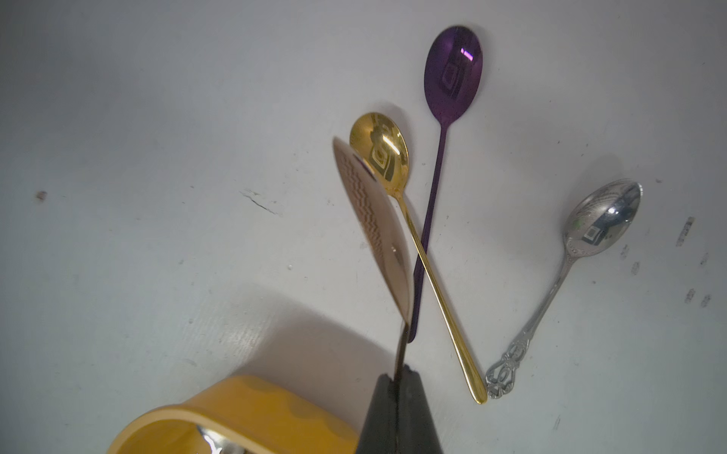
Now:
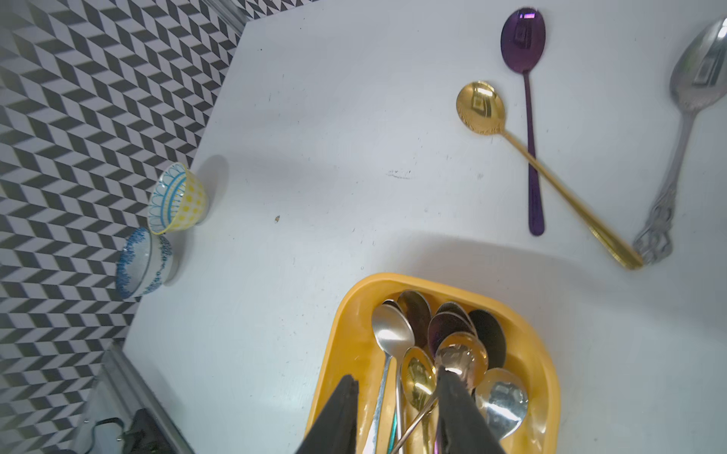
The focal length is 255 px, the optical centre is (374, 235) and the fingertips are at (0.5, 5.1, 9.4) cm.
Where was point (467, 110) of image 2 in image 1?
[362, 158]
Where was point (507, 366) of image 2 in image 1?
out of view
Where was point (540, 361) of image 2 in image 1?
out of view
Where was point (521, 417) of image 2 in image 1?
out of view
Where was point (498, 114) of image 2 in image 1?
[401, 179]
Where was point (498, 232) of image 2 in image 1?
[369, 324]
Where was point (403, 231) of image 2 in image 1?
[254, 287]
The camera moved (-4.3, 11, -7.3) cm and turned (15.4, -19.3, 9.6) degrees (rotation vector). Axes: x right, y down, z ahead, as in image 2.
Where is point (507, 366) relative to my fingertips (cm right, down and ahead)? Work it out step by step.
Same point in image 1: out of view, so can't triangulate
Estimated depth ≈ 19.0 cm
Right of the camera ≈ 9.8 cm
Down from the camera ≈ 9.1 cm
From the fingertips = (right, down, depth) − fingertips = (9.8, 9.1, 19.0) − (0.5, 5.1, 9.4) = (9.3, 4.0, 9.6) cm
Between the fingers? no
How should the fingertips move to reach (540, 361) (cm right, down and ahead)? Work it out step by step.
Same point in image 1: out of view, so can't triangulate
Estimated depth ≈ 15.6 cm
Right of the camera ≈ 10.1 cm
Down from the camera ≈ 7.2 cm
From the fingertips = (right, down, depth) − fingertips = (10.1, 7.2, 15.6) − (0.5, 5.1, 9.4) = (9.6, 2.1, 6.2) cm
Between the fingers? no
